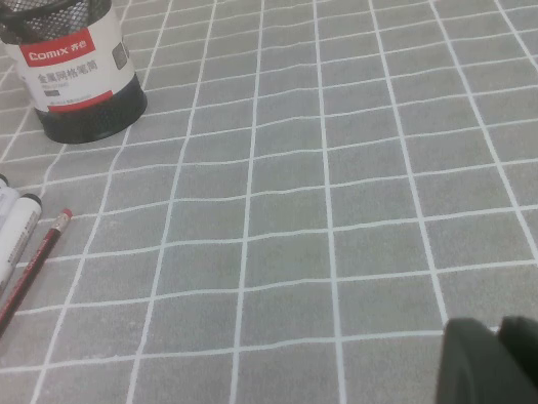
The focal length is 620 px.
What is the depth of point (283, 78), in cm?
48.7
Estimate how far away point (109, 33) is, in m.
0.440
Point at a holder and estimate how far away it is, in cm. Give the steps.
Position in the image: (76, 73)
Endpoints: (20, 77), (122, 40)
Apparent size = sqrt((122 - 20)^2 + (77 - 40)^2) = 109 px
Actual size: about 7.7 cm
Depth = focal length * actual size / apparent size = 620 * 7.7 / 109 = 43.8 cm
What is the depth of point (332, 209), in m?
0.357
